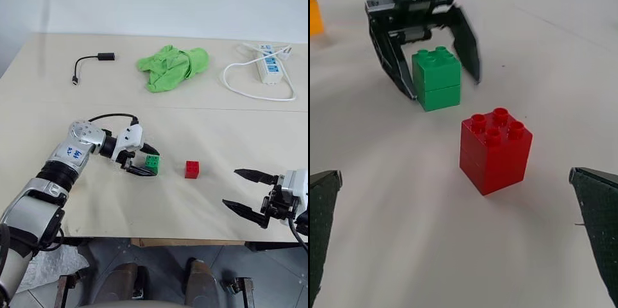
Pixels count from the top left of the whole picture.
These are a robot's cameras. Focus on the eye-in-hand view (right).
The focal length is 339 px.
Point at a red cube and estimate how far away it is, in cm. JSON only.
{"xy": [495, 151], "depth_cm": 19.0}
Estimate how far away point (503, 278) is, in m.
0.164
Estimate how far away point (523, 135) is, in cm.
19.6
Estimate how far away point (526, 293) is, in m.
0.157
